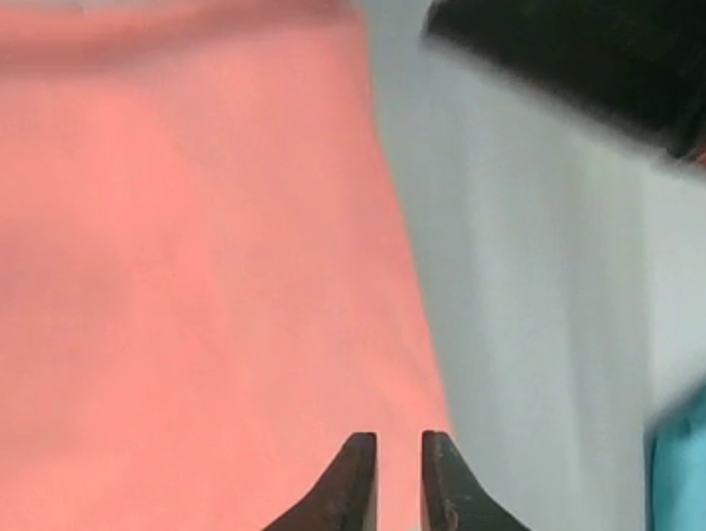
Q1. Camera distance of the pink cloth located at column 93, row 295 (m)? Leave out the unit.
A1. 0.234

Q2. If the gripper were to line up with the pink cloth, would it shift left or right?
A2. left

